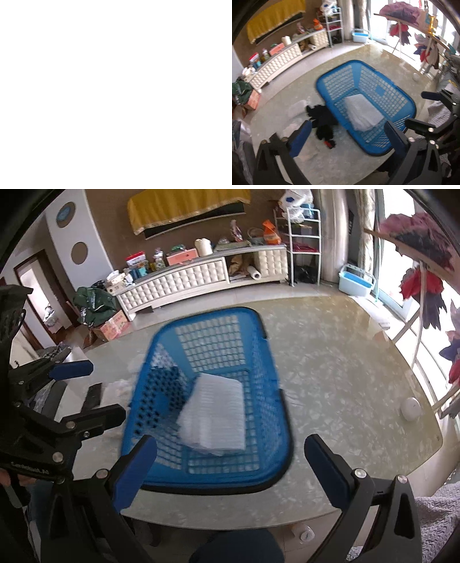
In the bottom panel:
Operator: Would you mind estimating how wide the folded towel at (215, 413) is? A rough figure will do.
Robot: It measures about 95 mm.
Operator: Find the depth of the folded towel at (215, 413). A rough figure will do.
Robot: I'd estimate 252 mm.
Operator: Give me the range from the camera to the low cabinet at (187, 281). A rough figure will do.
Robot: The low cabinet at (187, 281) sits about 1298 mm away.
Operator: Estimate depth: the counter at (345, 376). A rough figure will do.
Robot: 310 mm.
